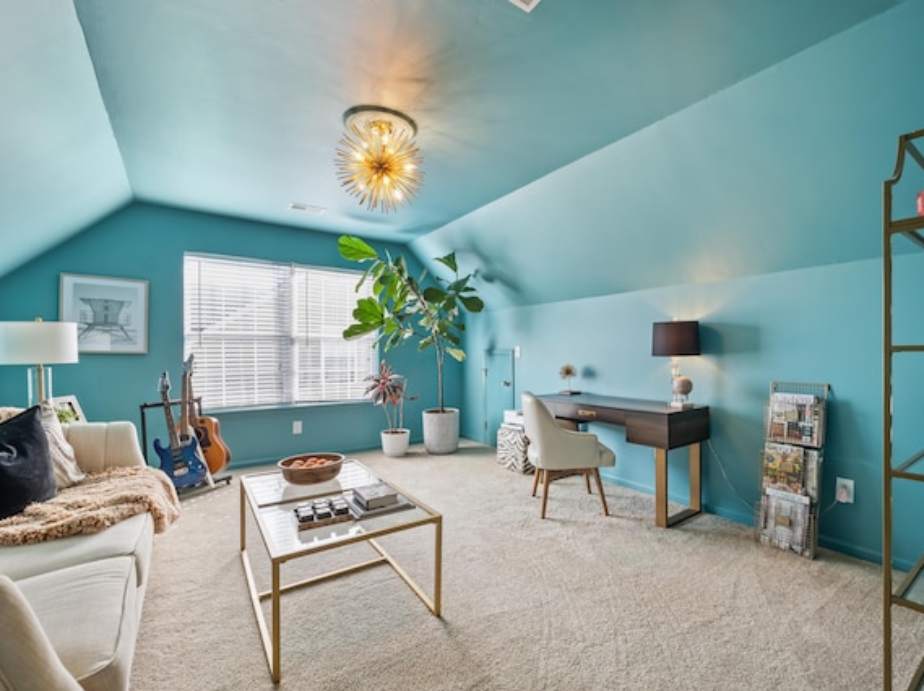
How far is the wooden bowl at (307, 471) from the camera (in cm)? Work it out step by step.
Edges: (278, 466), (344, 461)
Physical size ≈ 31.5 cm
Size in the image = sqrt((344 - 278)^2 + (466 - 461)^2) = 66 px
Focal length ≈ 450 px
Depth = focal length * physical size / size in the image = 450 * 31.5 / 66 = 214.8 cm
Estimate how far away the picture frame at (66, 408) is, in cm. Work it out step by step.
Edges: (51, 398), (86, 421)
Physical size ≈ 28.9 cm
Size in the image = sqrt((86 - 51)^2 + (421 - 398)^2) = 42 px
Depth = focal length * physical size / size in the image = 450 * 28.9 / 42 = 309.6 cm
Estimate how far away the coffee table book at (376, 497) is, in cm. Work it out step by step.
Edges: (353, 501), (397, 492)
Physical size ≈ 20.2 cm
Size in the image = sqrt((397 - 353)^2 + (501 - 492)^2) = 45 px
Depth = focal length * physical size / size in the image = 450 * 20.2 / 45 = 202.0 cm
